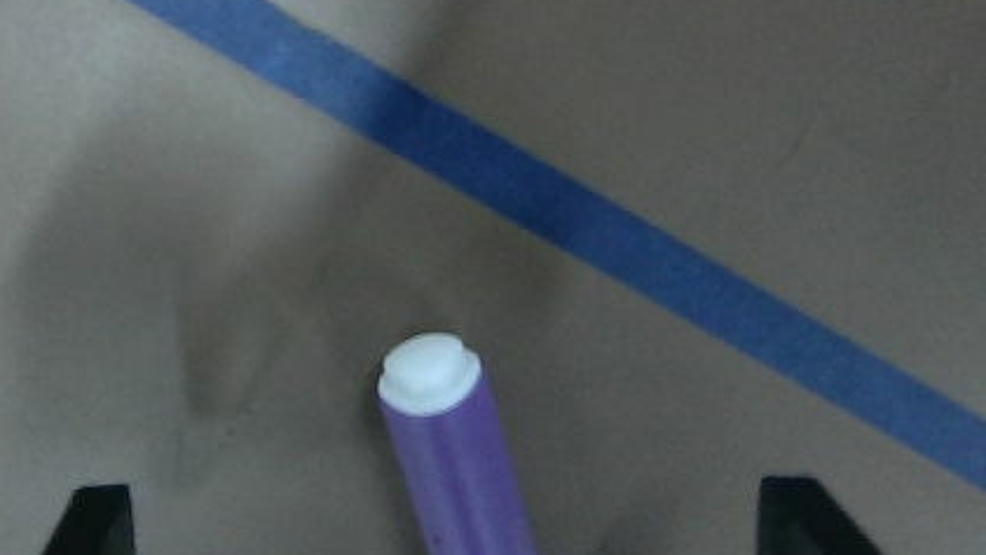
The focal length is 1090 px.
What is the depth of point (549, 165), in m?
0.157
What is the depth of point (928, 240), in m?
0.160
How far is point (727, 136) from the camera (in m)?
0.156
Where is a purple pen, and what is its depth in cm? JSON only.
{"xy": [434, 387], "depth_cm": 15.5}
